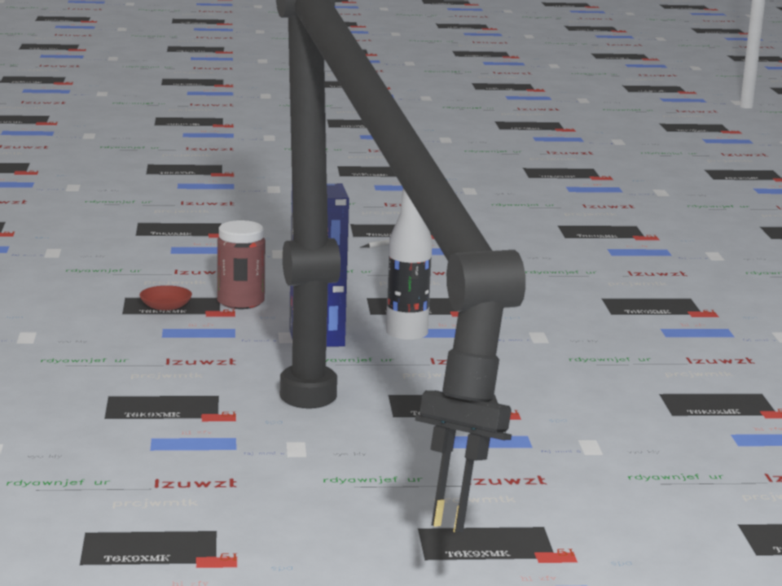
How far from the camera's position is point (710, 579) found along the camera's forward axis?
1.705 meters

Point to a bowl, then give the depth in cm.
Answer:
(165, 296), 241.1 cm

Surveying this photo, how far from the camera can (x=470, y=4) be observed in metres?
4.783

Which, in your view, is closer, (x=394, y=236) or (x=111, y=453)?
(x=111, y=453)

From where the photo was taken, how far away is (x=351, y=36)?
73.57 inches

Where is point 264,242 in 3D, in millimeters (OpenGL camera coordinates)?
(-184, 74, -2375)

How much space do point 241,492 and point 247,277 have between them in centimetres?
57.6

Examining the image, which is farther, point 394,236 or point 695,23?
point 695,23

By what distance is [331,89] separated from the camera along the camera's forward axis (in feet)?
12.187

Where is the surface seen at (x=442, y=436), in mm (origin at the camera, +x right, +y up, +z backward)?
(50, -138, -1573)

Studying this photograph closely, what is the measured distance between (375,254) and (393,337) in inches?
14.13

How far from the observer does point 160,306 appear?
2.353 m

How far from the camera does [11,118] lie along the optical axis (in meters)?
3.366

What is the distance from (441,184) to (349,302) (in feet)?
2.623

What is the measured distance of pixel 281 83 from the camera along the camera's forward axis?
3.750 meters

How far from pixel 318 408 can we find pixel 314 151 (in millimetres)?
328

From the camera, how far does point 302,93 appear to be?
197.5 centimetres

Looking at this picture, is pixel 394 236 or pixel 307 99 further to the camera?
pixel 394 236
